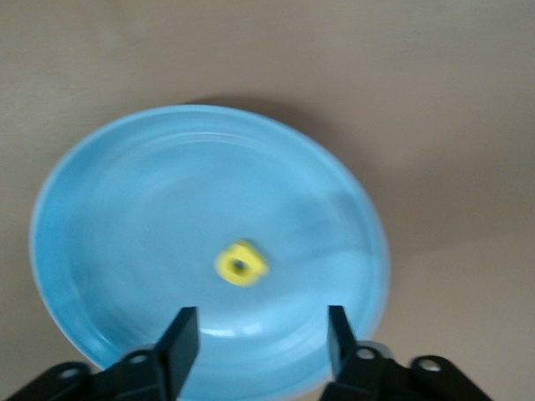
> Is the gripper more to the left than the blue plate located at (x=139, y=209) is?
no
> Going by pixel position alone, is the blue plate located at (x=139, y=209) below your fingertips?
no
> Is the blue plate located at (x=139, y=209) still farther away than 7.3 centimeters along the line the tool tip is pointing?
no
